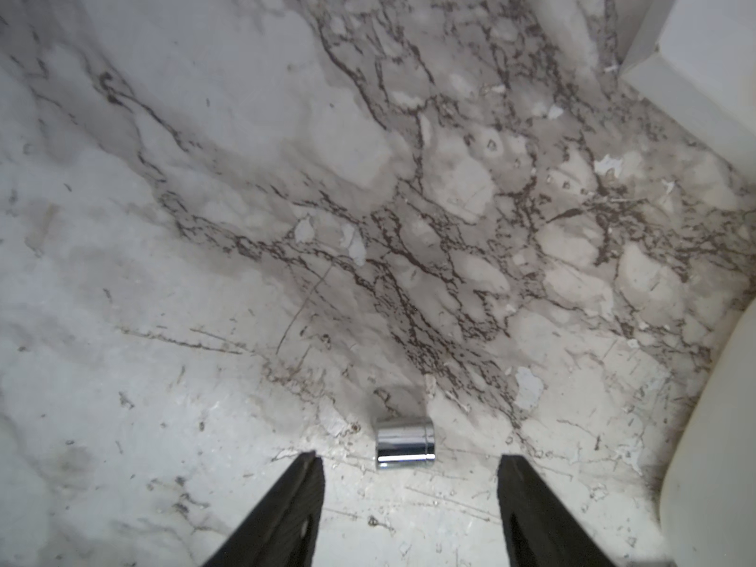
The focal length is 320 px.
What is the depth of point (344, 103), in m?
0.112
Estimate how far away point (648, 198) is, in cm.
13.1
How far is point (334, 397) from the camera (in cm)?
12.2
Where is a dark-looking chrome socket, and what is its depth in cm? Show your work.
Location: (406, 445)
Edges: (377, 444), (434, 440)
Size in pixels = √((434 − 377)² + (444 − 440)²) = 57 px
Actual size ≈ 2.0 cm
Depth = focal length × actual size ÷ size in pixels = 320 × 2.0 ÷ 57 = 11.2 cm
